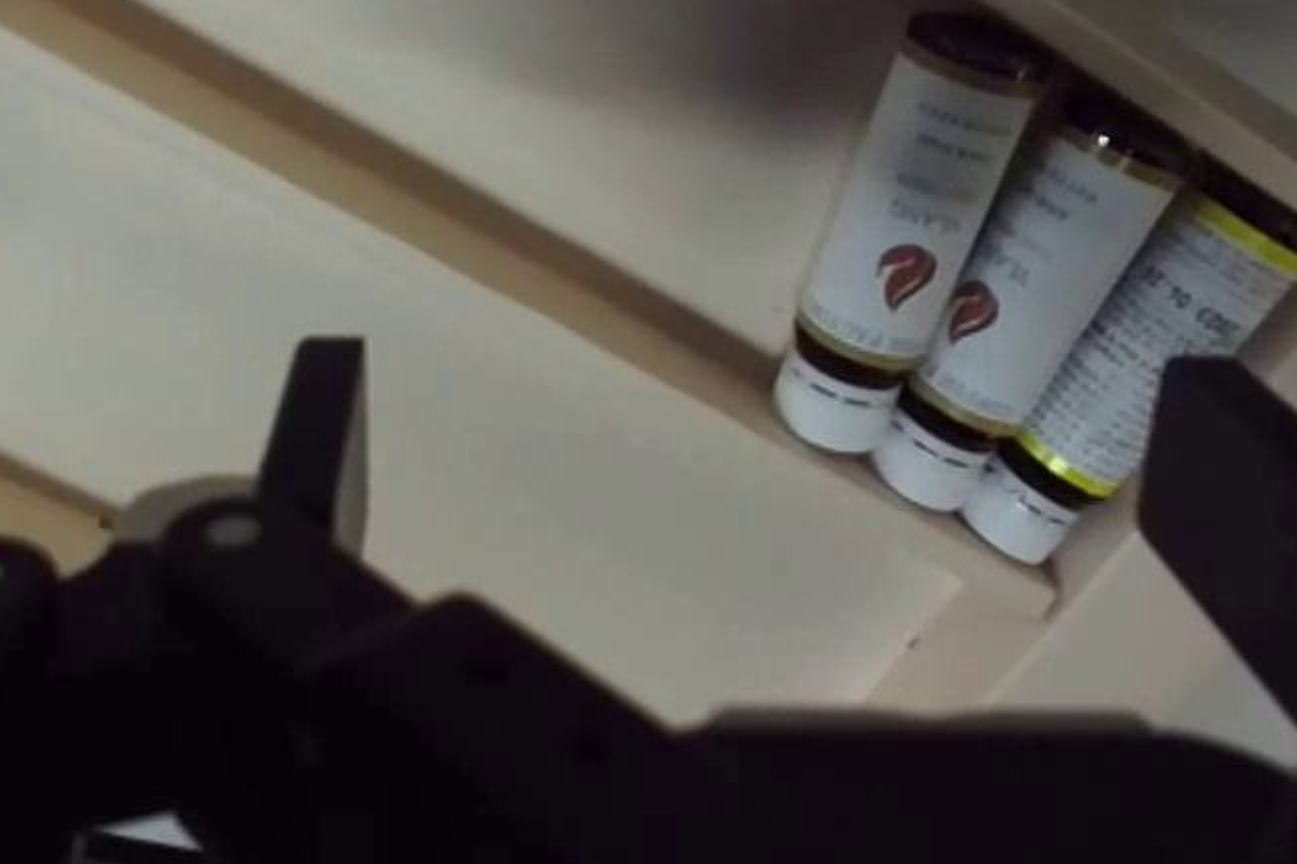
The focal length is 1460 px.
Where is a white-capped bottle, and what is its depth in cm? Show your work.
Pixel: (1222, 263)
Opposite edges: (991, 541), (1272, 201)
Apparent size = √((1272 - 991)² + (541 - 201)²) = 441 px
Physical size ≈ 7.9 cm
Depth = focal length · physical size / apparent size = 1460 · 7.9 / 441 = 26.2 cm
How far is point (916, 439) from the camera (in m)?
0.27
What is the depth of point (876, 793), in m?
0.09
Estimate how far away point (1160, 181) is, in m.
0.24
